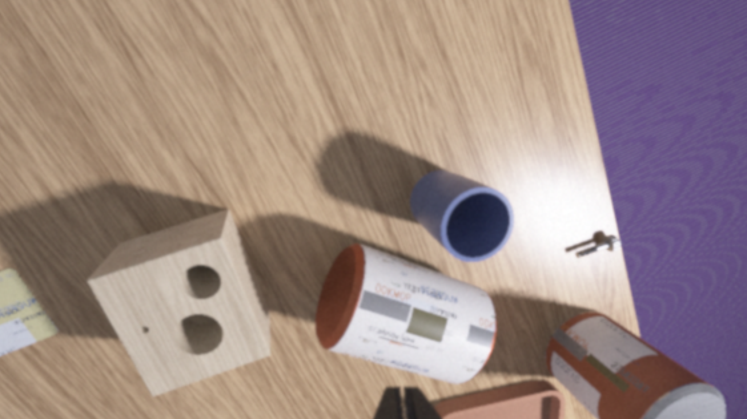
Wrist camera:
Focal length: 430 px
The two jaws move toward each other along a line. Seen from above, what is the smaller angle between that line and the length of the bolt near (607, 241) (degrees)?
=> 15 deg
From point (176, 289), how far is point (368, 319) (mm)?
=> 113 millimeters
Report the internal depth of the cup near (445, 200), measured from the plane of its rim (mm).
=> 59 millimeters
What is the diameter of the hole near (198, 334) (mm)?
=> 28 millimeters
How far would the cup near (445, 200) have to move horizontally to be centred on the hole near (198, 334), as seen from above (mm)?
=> 181 millimeters
